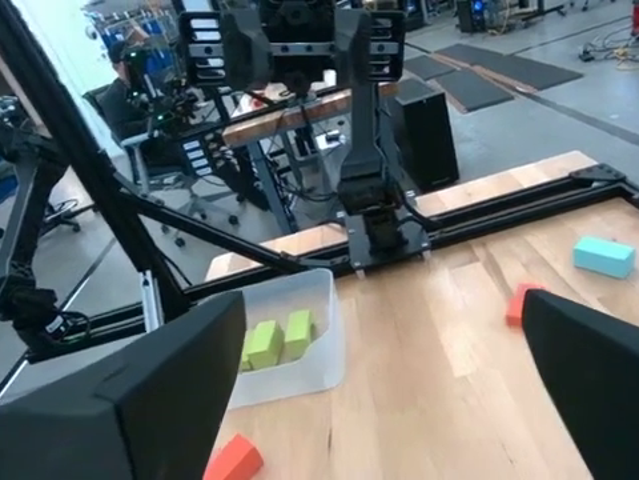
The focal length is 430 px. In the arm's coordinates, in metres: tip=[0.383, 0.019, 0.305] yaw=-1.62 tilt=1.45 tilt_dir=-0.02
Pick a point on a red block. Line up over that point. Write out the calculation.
Red block: at (244, 454)
Going straight down, the gripper lands: below the picture
Offset right in the picture ≈ -0.200 m
Offset up in the picture ≈ 0.182 m
Picture right, in the arm's axes = (cos(yaw), sin(yaw)) = (cos(-1.62), sin(-1.62)) = (-0.049, -0.999)
Picture up, in the arm's axes = (-sin(yaw), cos(yaw)) = (0.999, -0.049)
Move = offset right × picture right + offset up × picture up = -0.200 × (-0.049, -0.999) + 0.182 × (0.999, -0.049) = (0.192, 0.191) m
Goal = tip + move = (0.383, 0.019) + (0.192, 0.191) = (0.575, 0.210) m
Distance to move = √(0.192² + 0.191²) = 0.271 m
Lined up to begin with (within 0.02 m)? 0.271 ≥ 0.02, so no
